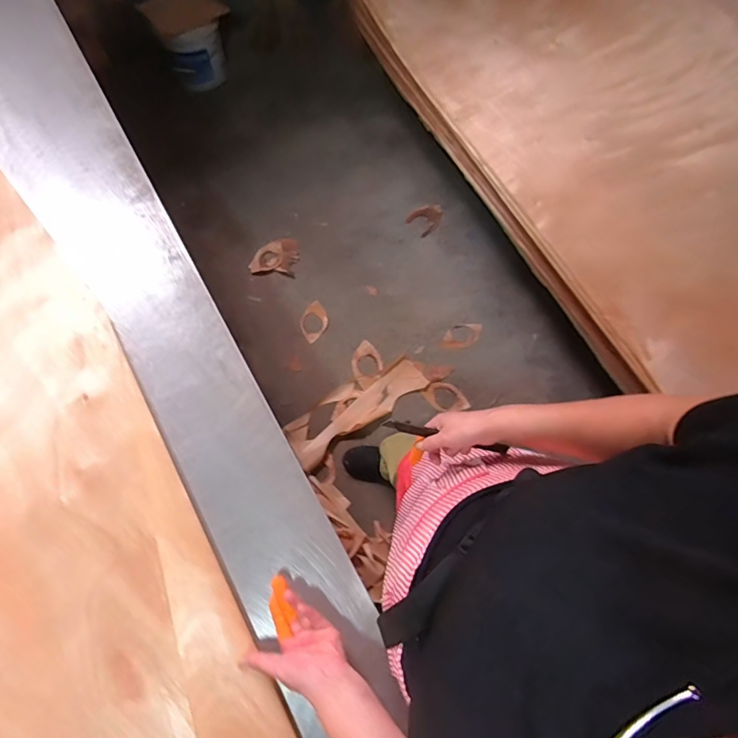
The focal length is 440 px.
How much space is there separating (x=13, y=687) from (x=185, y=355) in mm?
468

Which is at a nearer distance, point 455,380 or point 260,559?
point 260,559

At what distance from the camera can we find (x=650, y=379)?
1.066 meters

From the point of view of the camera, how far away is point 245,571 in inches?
23.38

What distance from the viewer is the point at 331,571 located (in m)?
0.610

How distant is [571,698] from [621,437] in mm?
294

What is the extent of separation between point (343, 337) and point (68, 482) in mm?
1046

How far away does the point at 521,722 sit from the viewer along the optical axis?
0.228 metres

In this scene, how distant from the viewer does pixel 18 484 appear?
0.611m

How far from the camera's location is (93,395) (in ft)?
2.180

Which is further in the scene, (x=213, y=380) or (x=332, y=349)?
(x=332, y=349)

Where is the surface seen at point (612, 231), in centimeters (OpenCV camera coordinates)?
(65.0, -36.8, 117.9)

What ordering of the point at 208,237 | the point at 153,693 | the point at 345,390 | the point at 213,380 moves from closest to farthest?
the point at 153,693, the point at 213,380, the point at 345,390, the point at 208,237

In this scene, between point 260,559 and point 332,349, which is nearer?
point 260,559

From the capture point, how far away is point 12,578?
569 mm

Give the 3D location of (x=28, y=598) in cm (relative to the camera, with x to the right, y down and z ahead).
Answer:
(-43.9, 29.5, 56.1)

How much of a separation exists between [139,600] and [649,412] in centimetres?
64.1

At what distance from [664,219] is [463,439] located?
99.7cm

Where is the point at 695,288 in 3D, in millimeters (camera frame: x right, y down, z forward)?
(831, -205, 1127)

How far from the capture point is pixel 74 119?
904 millimetres

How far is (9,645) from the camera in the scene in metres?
0.545

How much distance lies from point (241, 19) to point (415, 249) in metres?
1.448

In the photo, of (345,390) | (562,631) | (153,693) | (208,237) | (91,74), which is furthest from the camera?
(208,237)
